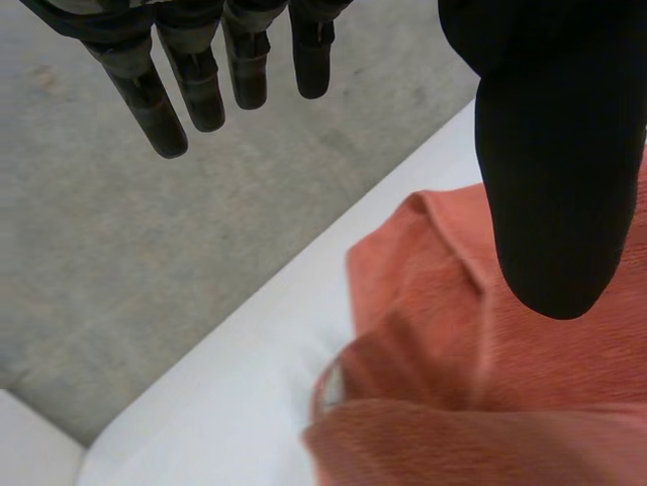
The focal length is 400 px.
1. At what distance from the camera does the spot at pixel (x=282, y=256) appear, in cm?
~66.0 cm
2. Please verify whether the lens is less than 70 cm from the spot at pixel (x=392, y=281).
yes
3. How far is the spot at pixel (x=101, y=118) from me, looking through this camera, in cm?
~54.4 cm
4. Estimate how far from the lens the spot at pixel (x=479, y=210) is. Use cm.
~37.8 cm
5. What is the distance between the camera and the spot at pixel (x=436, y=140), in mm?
~689 mm
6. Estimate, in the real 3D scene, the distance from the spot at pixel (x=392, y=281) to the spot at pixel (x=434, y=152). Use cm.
~33.7 cm
